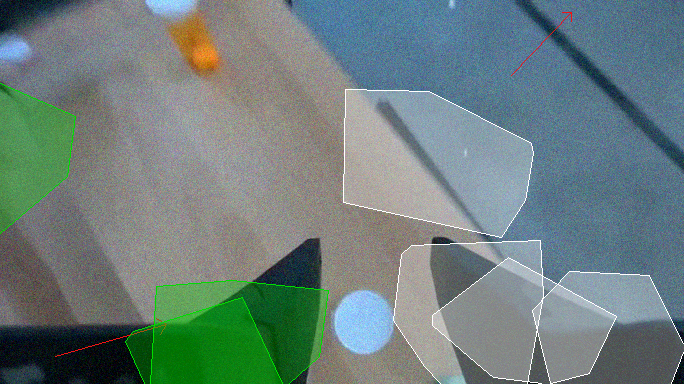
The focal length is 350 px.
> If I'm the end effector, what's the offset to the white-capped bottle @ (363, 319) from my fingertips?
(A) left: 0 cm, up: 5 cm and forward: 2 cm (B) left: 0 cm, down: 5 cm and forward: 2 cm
B
